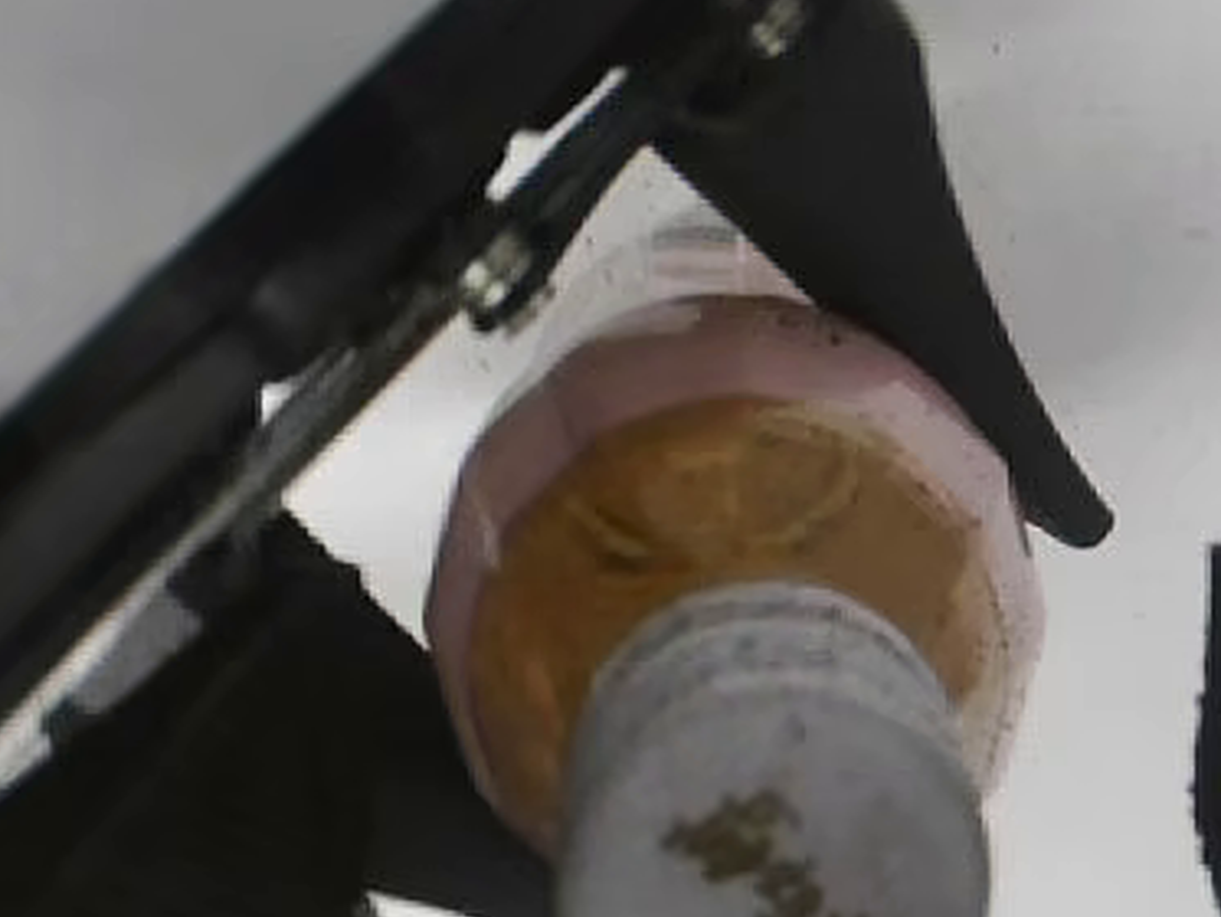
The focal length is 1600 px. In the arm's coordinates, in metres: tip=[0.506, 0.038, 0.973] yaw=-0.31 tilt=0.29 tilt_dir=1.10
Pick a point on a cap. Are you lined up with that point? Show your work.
Cap: pixel (774, 849)
Where the gripper would land: (797, 675)
Error right in the picture: about -0.003 m
Error up in the picture: about -0.005 m
Picture right, in the arm's axes = (cos(yaw), sin(yaw)) = (cos(-0.31), sin(-0.31)) = (0.952, -0.305)
Picture up, in the arm's axes = (-sin(yaw), cos(yaw)) = (0.305, 0.952)
Move = error right * picture right + error up * picture up = -0.003 * (0.952, -0.305) + (-0.005) * (0.305, 0.952) = (-0.004, -0.004) m
Goal = tip + move = (0.506, 0.038) + (-0.004, -0.004) = (0.502, 0.034) m
Length of the move = sqrt((-0.004)^2 + (-0.004)^2) = 0.006 m
Lined up (within 0.02 m)? 0.006 < 0.02, so yes
